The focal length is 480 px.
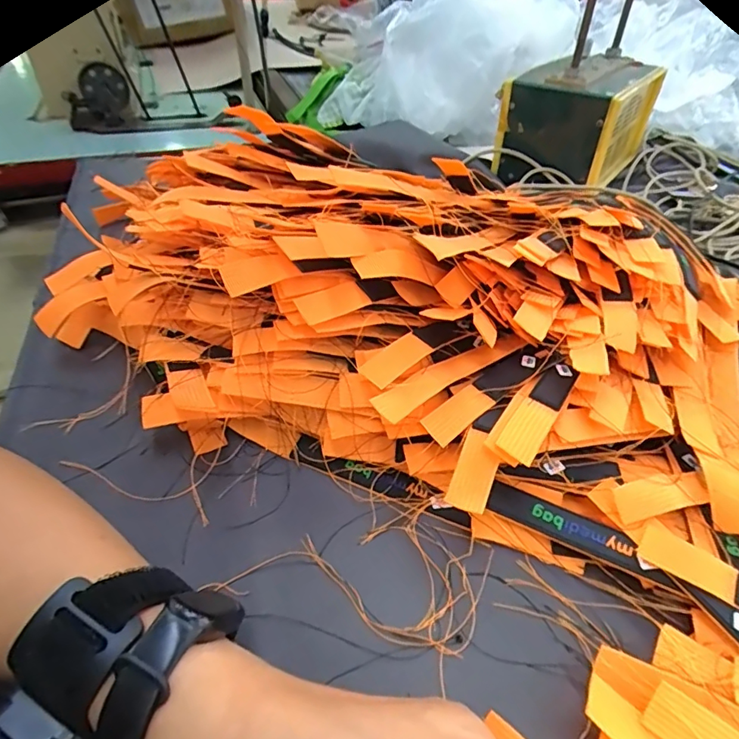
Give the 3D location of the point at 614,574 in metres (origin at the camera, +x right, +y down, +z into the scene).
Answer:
(0.133, 0.111, 0.258)

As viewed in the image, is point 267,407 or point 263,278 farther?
point 267,407

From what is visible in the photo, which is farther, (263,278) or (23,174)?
(23,174)

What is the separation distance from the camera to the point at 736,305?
0.358 metres

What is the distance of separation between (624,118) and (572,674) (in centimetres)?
57.6

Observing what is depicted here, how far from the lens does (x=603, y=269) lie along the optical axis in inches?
12.86

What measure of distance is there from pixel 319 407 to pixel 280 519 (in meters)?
0.068

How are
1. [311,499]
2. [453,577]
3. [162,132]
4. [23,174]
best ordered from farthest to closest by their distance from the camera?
1. [162,132]
2. [23,174]
3. [311,499]
4. [453,577]

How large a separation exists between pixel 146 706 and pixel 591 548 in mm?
219

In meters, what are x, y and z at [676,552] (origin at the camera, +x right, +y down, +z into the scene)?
(0.159, 0.095, 0.248)

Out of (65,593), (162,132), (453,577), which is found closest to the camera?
(65,593)

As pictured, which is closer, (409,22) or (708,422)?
(708,422)

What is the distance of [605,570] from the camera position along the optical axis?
0.260m

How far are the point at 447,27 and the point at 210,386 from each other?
1.992 feet

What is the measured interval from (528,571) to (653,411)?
132mm

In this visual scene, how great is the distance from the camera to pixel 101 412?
1.011ft

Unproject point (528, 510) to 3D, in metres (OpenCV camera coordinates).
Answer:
(0.090, 0.080, 0.270)

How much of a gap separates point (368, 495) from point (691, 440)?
0.198m

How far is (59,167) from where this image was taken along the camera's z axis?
2.492ft

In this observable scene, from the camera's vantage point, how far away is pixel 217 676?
0.533 feet

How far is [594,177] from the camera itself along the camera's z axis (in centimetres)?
53.4

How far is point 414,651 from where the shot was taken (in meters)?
0.226

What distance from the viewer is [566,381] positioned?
0.290 meters
